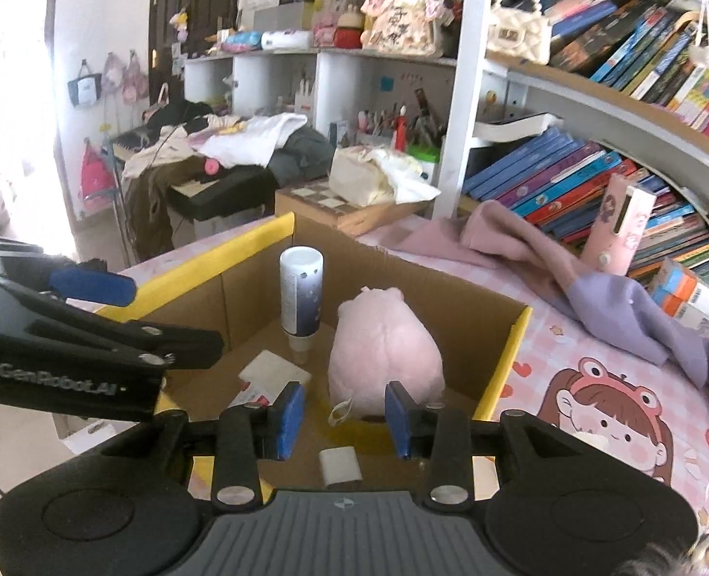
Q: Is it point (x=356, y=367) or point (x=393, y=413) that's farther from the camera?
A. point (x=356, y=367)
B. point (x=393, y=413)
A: A
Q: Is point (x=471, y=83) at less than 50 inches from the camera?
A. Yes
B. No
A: A
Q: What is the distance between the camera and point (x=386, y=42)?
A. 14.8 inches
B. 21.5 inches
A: B
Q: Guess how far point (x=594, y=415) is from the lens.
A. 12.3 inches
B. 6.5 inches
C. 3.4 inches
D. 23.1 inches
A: A
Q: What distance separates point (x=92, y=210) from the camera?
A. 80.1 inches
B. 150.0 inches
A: A
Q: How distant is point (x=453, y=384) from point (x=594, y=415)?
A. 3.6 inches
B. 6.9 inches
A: B
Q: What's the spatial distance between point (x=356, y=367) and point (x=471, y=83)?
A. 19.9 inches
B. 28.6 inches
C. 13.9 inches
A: A
